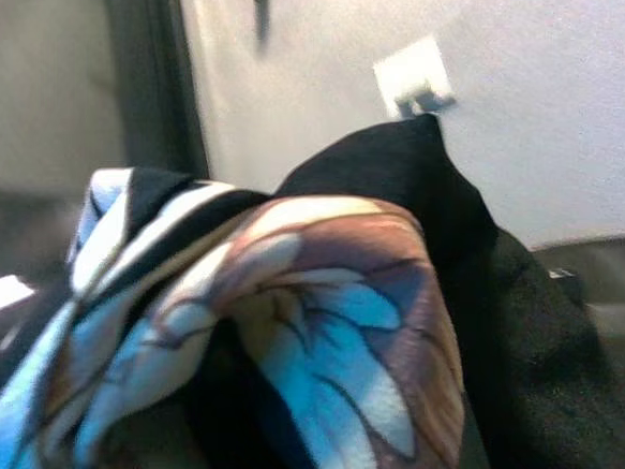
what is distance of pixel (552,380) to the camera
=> Estimated at 8.8 cm.
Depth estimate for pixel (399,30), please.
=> Estimated at 51.1 cm.
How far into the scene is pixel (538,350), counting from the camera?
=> About 9.0 cm from the camera.
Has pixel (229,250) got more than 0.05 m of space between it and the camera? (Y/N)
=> Y
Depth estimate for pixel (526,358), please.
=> It's roughly 8.9 cm from the lens.
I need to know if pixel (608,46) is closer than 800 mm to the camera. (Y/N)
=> Y
